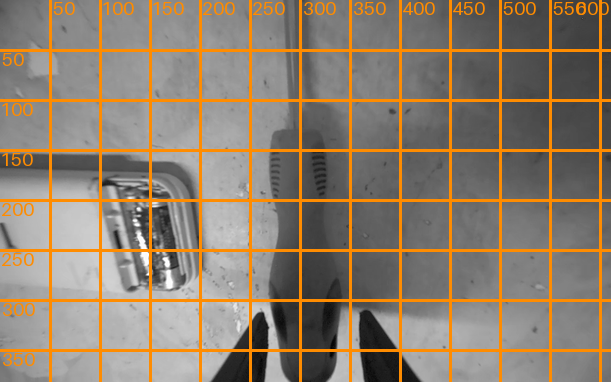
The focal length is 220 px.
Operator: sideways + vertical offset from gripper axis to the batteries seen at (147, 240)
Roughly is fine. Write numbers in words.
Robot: left by seven centimetres, up by three centimetres
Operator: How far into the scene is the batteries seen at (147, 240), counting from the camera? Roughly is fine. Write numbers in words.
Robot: ten centimetres
